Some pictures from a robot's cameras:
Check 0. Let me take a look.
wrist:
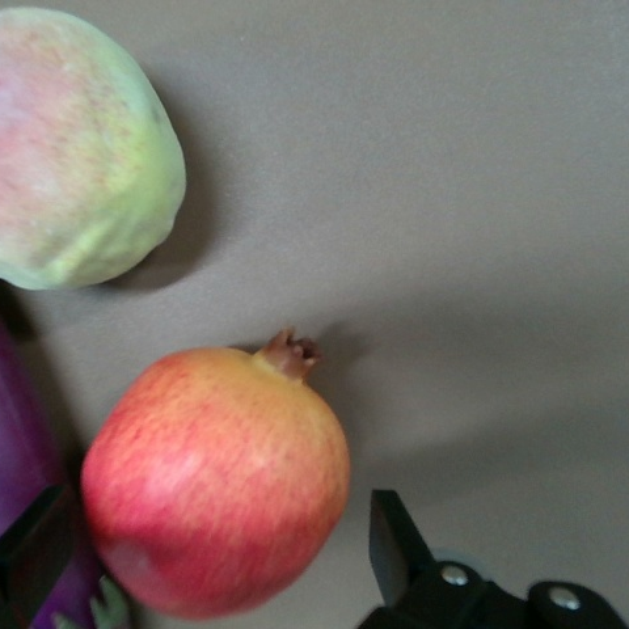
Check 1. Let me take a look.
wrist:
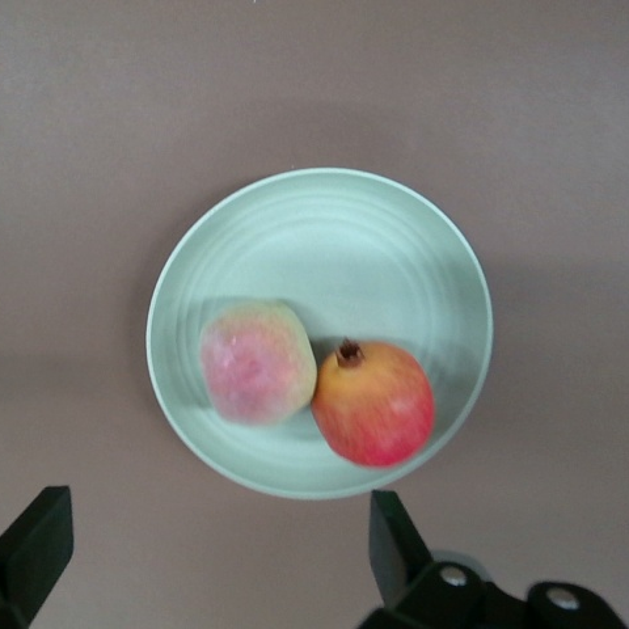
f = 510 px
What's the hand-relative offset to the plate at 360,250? Right 8.0cm, then up 8.3cm, then forward 18.2cm.
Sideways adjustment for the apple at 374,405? Right 7.9cm.
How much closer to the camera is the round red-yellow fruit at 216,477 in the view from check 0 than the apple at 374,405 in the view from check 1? 16.5cm.
